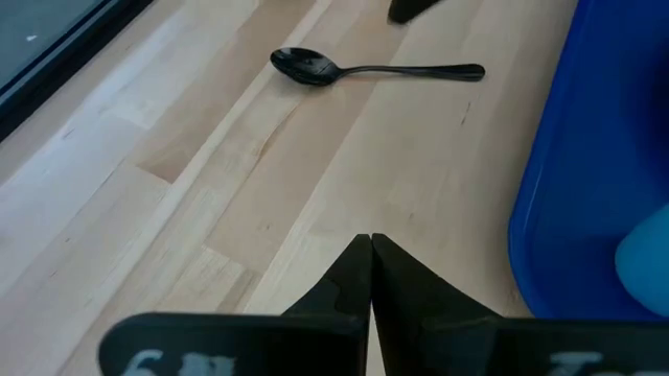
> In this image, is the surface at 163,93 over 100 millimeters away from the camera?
Yep
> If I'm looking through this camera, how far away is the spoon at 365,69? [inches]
Around 11.1 inches
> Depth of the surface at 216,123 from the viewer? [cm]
Around 26.1 centimeters
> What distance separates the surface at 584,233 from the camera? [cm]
Around 21.9 centimeters
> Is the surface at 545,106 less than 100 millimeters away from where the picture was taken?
Nope
